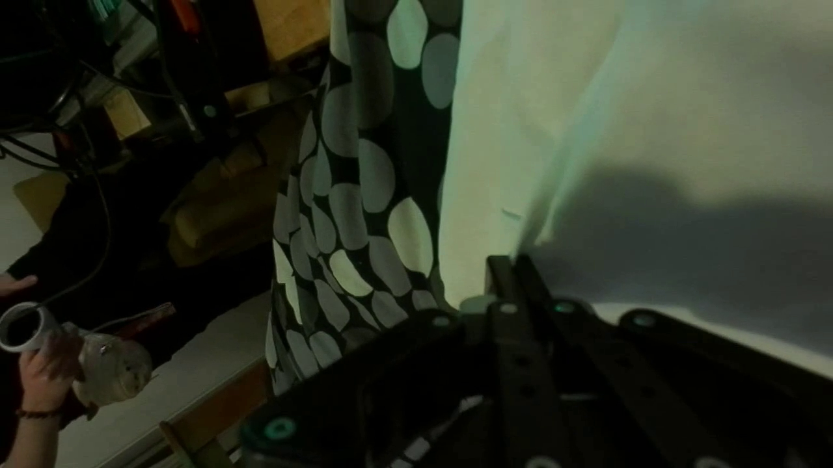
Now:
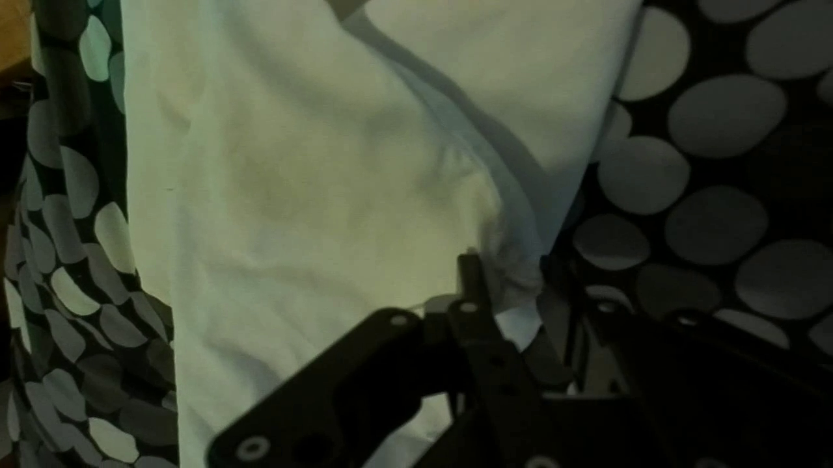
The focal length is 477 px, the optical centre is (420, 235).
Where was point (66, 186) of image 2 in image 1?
[360, 178]
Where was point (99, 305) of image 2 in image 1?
[372, 289]
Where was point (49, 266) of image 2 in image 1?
[329, 247]
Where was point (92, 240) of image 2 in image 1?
[382, 234]
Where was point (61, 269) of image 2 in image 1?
[341, 252]
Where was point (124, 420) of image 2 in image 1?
hidden
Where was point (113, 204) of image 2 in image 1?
[409, 200]
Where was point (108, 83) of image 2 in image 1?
[418, 71]
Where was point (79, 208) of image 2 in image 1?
[374, 202]
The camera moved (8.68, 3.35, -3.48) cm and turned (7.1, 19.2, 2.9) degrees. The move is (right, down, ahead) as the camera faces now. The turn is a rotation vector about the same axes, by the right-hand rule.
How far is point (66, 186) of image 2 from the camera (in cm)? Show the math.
In image 1: (360, 178)
Lens distortion: small
Without the rotation = (360, 178) rotated by (-7.1, -19.2, -2.9) degrees = (183, 243)
Parallax in x = 183 − 66 = 117 px
Pixels from centre = 183 − 420 = -237 px
Depth = (focal length × move right − pixels from centre × move ahead) ÷ parallax = (477 × 8.68 − (-237) × (-3.48)) ÷ 117 = (4140.36 − 824.76) ÷ 117 = 3315.6 ÷ 117 = 28.3 cm
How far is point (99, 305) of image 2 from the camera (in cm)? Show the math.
In image 1: (372, 289)
Lens distortion: small
Without the rotation = (372, 289) rotated by (-7.1, -19.2, -2.9) degrees = (200, 366)
Parallax in x = 200 − 99 = 101 px
Pixels from centre = 200 − 420 = -220 px
Depth = (focal length × move right − pixels from centre × move ahead) ÷ parallax = (477 × 8.68 − (-220) × (-3.48)) ÷ 101 = (4140.36 − 765.6) ÷ 101 = 3374.76 ÷ 101 = 33.4 cm
